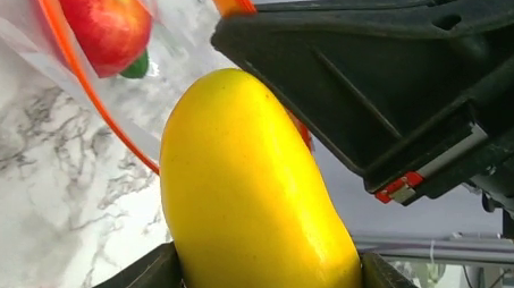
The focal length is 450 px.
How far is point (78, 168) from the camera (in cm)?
35.5
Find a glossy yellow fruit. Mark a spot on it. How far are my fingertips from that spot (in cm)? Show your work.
Where the fingertips would meet: pixel (267, 262), depth ≈ 14.9 cm
Glossy yellow fruit: pixel (269, 260), depth ≈ 12.4 cm
Forward = object depth - fingertip depth = 12.4 - 14.9 = -2.5 cm
Right of the fingertips ≈ 0.2 cm
Down from the fingertips ≈ -0.4 cm
Distance = √(forward² + right² + down²) = √((-2.5)² + 0.2² + (-0.4)²) = 2.5 cm
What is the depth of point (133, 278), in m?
0.11
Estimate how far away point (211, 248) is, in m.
0.13
